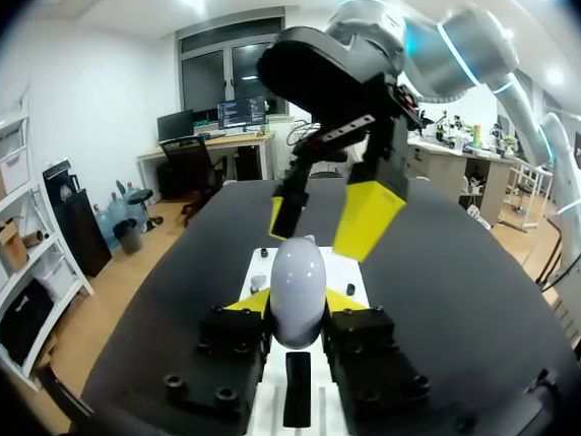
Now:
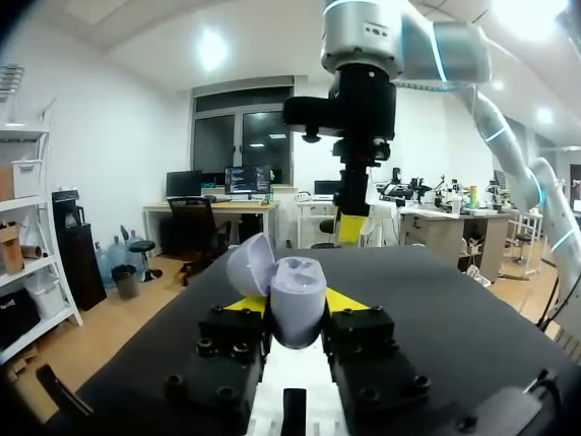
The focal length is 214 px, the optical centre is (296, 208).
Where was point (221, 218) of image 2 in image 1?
[217, 154]
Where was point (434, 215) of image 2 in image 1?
[436, 149]
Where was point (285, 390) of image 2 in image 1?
[288, 355]
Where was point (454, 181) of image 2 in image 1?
[457, 117]
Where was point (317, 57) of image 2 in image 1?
out of view
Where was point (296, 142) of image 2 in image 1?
hidden
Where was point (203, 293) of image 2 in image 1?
[198, 238]
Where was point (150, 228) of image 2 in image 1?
[146, 175]
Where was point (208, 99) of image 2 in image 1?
[194, 38]
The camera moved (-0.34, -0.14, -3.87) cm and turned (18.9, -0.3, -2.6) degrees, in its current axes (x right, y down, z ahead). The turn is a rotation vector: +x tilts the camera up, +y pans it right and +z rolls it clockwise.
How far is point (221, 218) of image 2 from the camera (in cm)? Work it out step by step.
In image 1: (217, 154)
Lens distortion: small
Corrected for the turn = (217, 154) rotated by (-18.9, 0.3, 2.6) degrees = (221, 222)
Parallax in y = 222 − 218 = 4 px, too small to triangulate
Depth ≈ 239.6 cm
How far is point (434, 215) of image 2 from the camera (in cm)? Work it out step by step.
In image 1: (436, 149)
Lens distortion: too large to triangulate
Depth ≈ 129.1 cm
